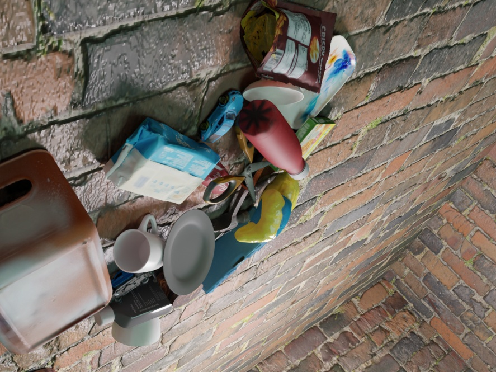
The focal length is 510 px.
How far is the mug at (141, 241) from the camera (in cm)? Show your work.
Opposite edges: (146, 214), (146, 272)
True span ≈ 11.2 cm
Apparent span = 272 − 214 = 58 px
Distance from the camera = focal length × true span ÷ apparent span = 510 × 11.2 ÷ 58 = 98.5 cm
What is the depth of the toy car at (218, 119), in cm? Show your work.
Opposite edges: (239, 91), (204, 141)
True span ≈ 10.5 cm
Apparent span = √((239 − 204)² + (141 − 91)²) = 61 px
Distance from the camera = focal length × true span ÷ apparent span = 510 × 10.5 ÷ 61 = 87.8 cm
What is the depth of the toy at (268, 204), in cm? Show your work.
Opposite edges: (288, 174), (242, 242)
True span ≈ 18.3 cm
Apparent span = √((288 − 242)² + (242 − 174)²) = 82 px
Distance from the camera = focal length × true span ÷ apparent span = 510 × 18.3 ÷ 82 = 113.8 cm
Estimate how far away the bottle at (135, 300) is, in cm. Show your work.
Opposite edges: (94, 317), (163, 291)
True span ≈ 16.5 cm
Apparent span = √((163 − 94)² + (317 − 291)²) = 74 px
Distance from the camera = focal length × true span ÷ apparent span = 510 × 16.5 ÷ 74 = 113.7 cm
